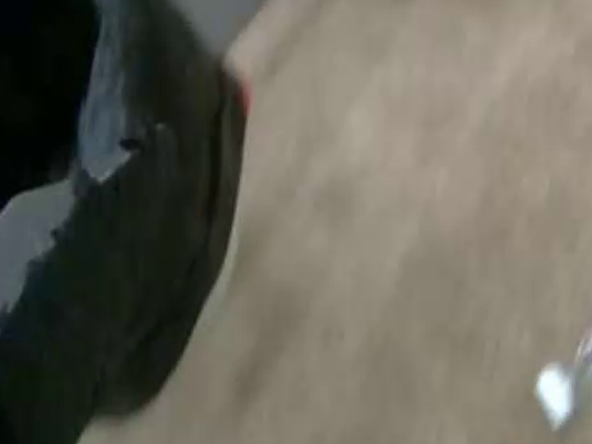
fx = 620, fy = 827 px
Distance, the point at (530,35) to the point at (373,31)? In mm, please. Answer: About 225 mm.
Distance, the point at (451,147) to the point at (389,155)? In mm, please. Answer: About 75 mm.
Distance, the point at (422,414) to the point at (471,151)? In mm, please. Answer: About 246 mm.
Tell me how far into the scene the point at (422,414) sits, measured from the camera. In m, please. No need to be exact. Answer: Estimated at 0.57 m.
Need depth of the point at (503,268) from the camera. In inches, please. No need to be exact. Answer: Approximately 24 in.
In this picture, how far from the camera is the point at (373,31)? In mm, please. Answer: Roughly 869 mm from the viewpoint.
